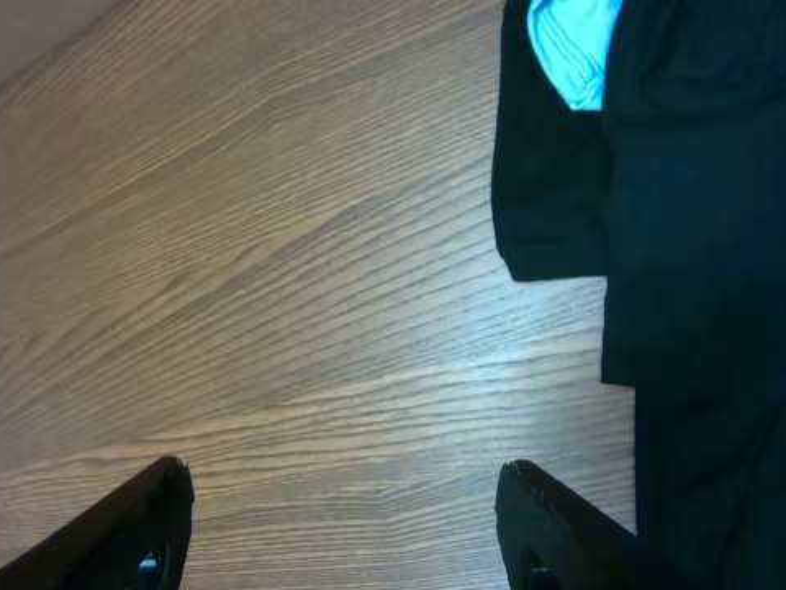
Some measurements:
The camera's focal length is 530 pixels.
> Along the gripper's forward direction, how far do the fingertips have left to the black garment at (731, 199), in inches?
The black garment at (731, 199): 7 inches.
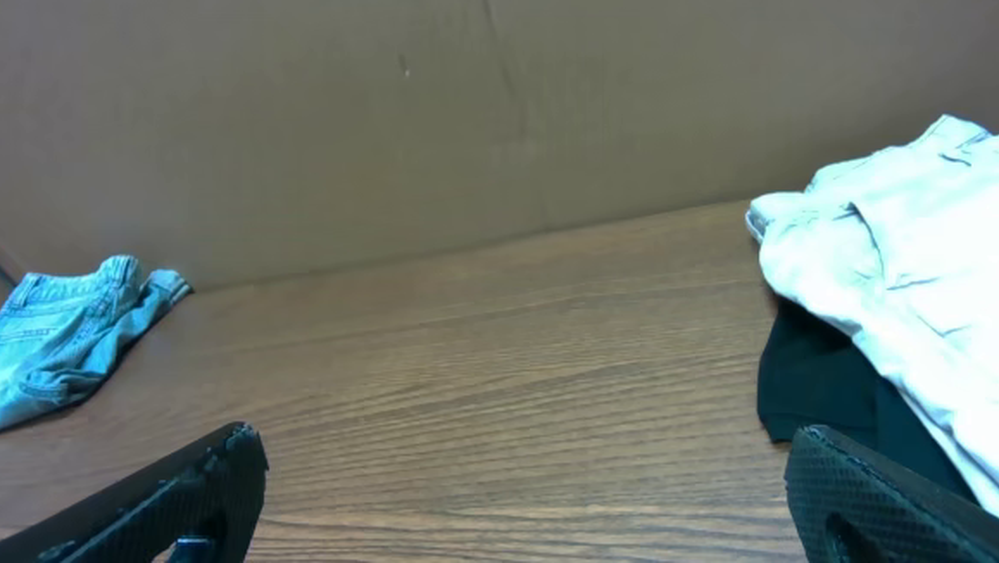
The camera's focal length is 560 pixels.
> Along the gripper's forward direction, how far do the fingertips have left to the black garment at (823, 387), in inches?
The black garment at (823, 387): 7 inches.
